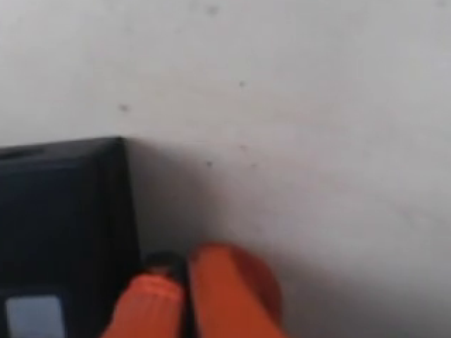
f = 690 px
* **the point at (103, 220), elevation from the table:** 2.2 centimetres
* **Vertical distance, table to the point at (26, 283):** 2.5 centimetres
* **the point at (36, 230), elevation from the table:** 2.5 centimetres
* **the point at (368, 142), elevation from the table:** 0.0 centimetres
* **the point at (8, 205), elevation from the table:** 2.5 centimetres
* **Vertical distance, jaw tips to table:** 1.7 centimetres
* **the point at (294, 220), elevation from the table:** 0.0 centimetres
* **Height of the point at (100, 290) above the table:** 2.4 centimetres
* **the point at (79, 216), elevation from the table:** 2.4 centimetres
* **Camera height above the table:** 12.9 centimetres
